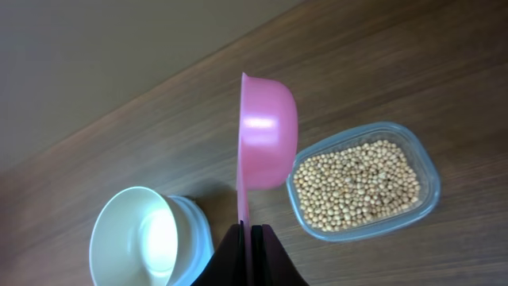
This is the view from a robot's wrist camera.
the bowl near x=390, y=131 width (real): 16.0 cm.
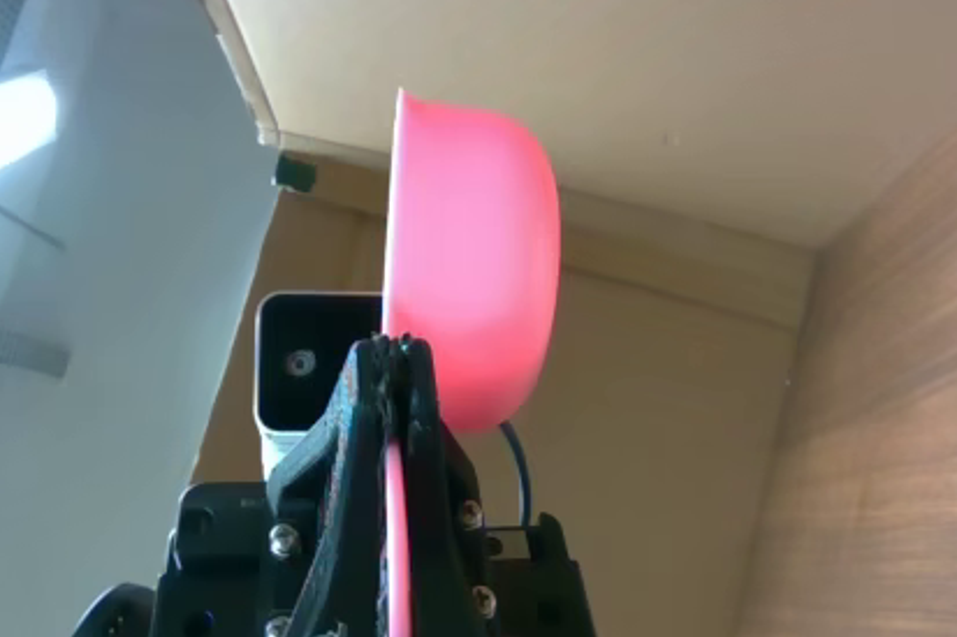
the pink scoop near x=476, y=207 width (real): 3.2 cm.
